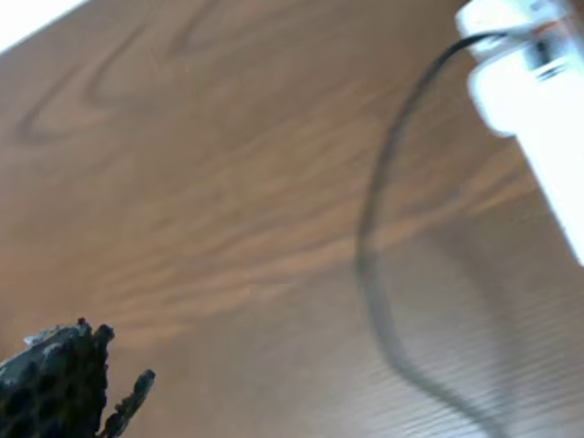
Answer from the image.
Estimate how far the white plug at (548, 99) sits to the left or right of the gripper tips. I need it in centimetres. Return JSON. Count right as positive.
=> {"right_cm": 12.6}
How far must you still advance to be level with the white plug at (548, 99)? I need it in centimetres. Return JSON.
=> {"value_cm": 25.4}
